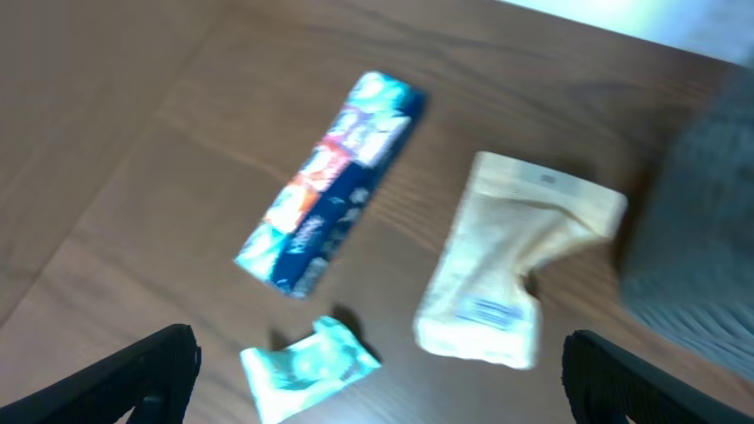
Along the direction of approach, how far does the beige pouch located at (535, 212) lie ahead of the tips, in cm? Approximately 28.0 centimetres.
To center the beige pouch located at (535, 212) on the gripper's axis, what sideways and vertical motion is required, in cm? To line the gripper up with the beige pouch located at (535, 212) in its own frame, it should move 15.9 centimetres to the right and 9.9 centimetres down.
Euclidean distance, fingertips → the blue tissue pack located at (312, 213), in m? Something like 0.315 metres.
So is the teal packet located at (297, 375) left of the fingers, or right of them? Left, judging by the image.
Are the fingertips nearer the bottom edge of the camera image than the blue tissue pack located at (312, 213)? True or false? True.
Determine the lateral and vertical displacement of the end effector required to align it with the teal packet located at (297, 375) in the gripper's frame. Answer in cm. The in-plane displacement from the gripper axis to the teal packet located at (297, 375) amounts to 8.3 centimetres to the left and 24.6 centimetres down.
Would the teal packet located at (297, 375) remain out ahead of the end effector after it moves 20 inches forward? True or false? False
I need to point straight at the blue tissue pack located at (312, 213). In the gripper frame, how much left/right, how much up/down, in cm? You'd move 7.0 centimetres to the left and 10.5 centimetres down.
